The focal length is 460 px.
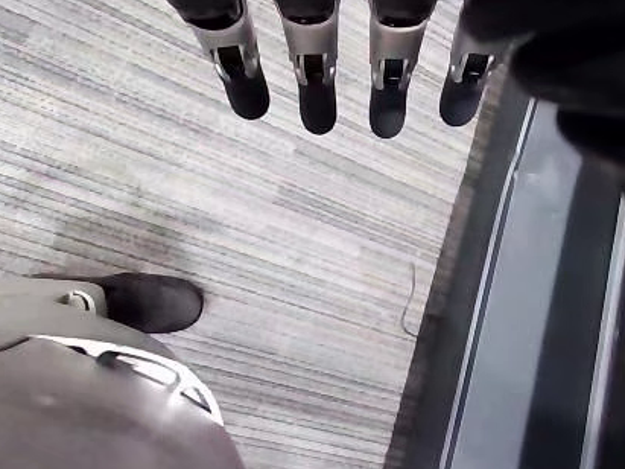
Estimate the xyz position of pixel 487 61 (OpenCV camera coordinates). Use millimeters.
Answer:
(49, -48, 124)

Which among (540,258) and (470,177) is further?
(470,177)

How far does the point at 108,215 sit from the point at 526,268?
19.60 inches

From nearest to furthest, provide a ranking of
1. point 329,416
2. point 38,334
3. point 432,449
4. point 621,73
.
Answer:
point 621,73 < point 38,334 < point 432,449 < point 329,416

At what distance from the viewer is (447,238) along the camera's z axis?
0.669 m

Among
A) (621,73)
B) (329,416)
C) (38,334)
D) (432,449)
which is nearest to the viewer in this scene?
(621,73)

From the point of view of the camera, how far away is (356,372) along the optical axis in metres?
0.621

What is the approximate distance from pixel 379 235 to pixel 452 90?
1.621 ft

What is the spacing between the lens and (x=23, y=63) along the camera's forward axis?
0.548m

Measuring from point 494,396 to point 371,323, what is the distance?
0.604 ft

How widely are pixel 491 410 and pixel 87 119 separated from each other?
1.876 ft

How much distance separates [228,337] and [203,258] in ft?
0.334

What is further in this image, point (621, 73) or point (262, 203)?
point (262, 203)

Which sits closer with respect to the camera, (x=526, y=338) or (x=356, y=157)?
(x=526, y=338)

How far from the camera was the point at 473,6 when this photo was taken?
68mm

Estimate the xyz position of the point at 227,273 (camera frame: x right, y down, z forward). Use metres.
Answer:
(-0.102, 0.048, 0.588)

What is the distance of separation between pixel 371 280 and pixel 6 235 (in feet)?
1.379

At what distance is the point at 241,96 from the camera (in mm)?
160

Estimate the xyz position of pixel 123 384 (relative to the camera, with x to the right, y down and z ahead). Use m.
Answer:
(-0.063, 0.051, 0.167)

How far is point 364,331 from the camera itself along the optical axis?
0.628 m

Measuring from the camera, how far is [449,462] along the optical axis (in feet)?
1.665

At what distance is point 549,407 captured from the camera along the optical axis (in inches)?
21.23

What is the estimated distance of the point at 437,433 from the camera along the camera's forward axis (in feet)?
1.755
